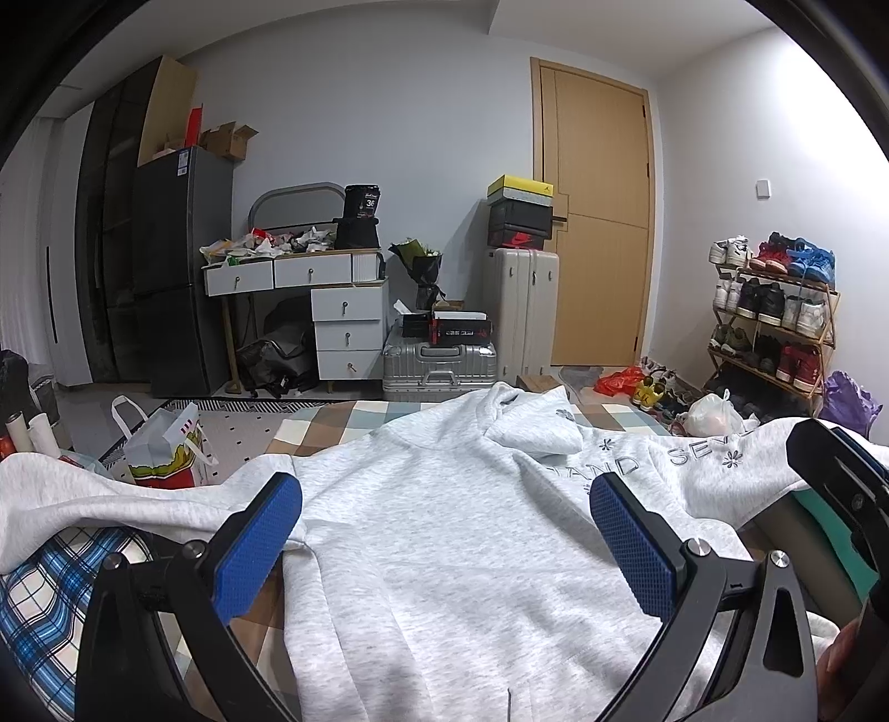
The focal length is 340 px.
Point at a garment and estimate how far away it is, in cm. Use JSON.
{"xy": [455, 582], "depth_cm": 17.0}
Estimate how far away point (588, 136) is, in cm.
163.7
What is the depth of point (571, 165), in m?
1.72
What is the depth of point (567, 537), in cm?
21.6
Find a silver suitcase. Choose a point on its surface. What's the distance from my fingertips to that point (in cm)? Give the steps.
Where the fingertips would meet: pixel (442, 465), depth: about 13.1 cm
Silver suitcase: pixel (418, 372), depth: about 143.8 cm
Ahead = object depth - fingertip depth = 143.8 - 13.1 = 130.7 cm
Right of the fingertips: about -10.5 cm
Down from the fingertips: about -5.6 cm
Straight-line distance = sqrt(ahead^2 + right^2 + down^2) = sqrt(130.7^2 + (-10.5)^2 + (-5.6)^2) = 131.2 cm
